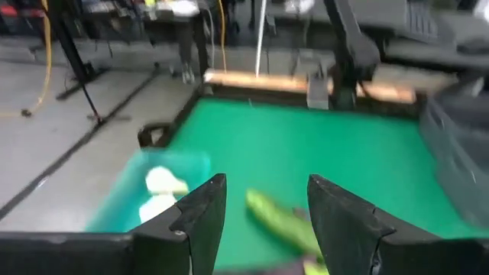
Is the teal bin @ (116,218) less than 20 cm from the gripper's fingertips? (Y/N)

N

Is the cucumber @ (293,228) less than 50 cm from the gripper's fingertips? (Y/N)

Y

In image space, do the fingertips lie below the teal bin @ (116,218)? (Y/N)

N

